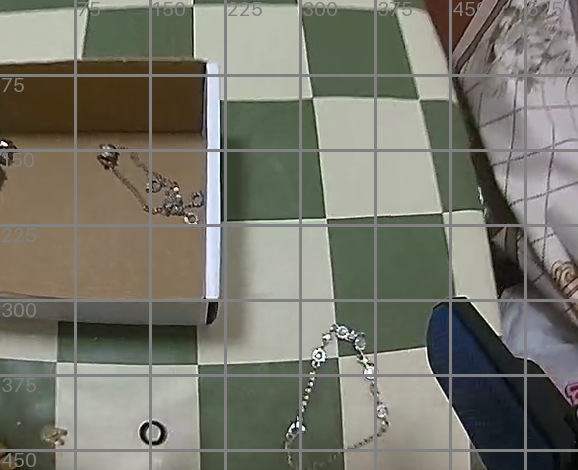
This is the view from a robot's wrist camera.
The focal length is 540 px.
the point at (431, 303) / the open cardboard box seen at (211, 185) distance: 15.4 cm.
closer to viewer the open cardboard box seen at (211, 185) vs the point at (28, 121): The open cardboard box seen at (211, 185).
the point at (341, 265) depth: 30.7 cm.
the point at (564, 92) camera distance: 67.0 cm.
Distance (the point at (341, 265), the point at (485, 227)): 10.2 cm.
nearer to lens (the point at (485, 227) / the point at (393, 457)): The point at (393, 457).
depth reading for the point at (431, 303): 30.8 cm.
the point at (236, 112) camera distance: 32.5 cm.
